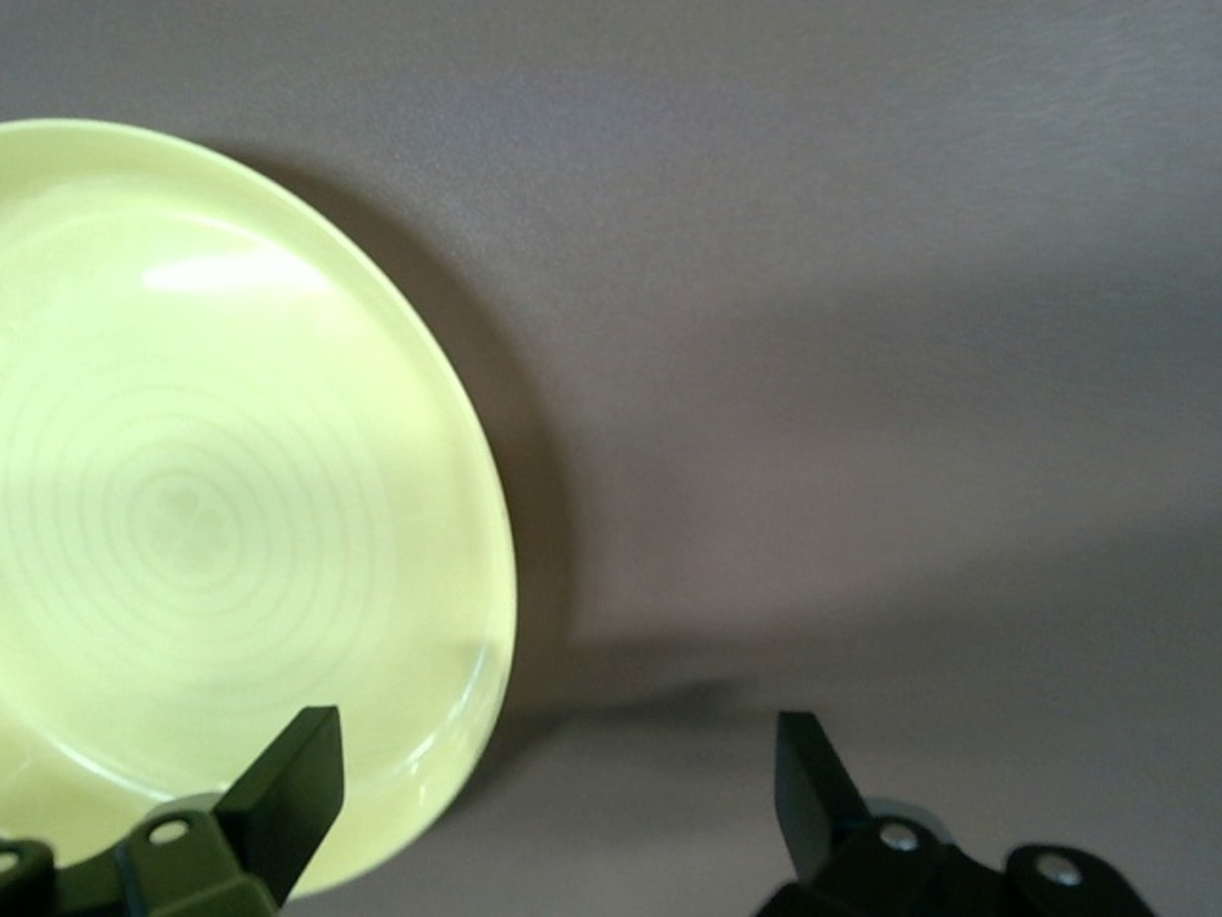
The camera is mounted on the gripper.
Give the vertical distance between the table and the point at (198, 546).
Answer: 0.0 centimetres
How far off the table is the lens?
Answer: 15.5 centimetres
